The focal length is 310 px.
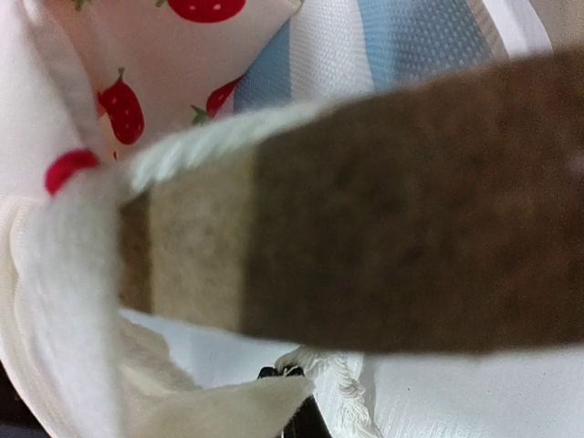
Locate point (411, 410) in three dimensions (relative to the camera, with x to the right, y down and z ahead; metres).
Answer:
(0.054, 0.081, 0.110)

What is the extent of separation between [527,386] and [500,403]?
0.042 feet

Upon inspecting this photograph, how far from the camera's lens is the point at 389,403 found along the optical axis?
0.386 feet

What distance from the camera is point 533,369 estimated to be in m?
0.084

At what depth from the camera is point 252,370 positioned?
17.9 centimetres

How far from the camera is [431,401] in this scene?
0.106m

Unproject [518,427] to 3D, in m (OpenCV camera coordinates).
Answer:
(0.092, 0.082, 0.080)

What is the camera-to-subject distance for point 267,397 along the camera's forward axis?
0.074m

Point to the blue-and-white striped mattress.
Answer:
[411,46]

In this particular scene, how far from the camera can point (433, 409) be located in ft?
0.341

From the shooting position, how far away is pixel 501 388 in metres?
0.090

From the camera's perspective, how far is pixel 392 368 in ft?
0.398
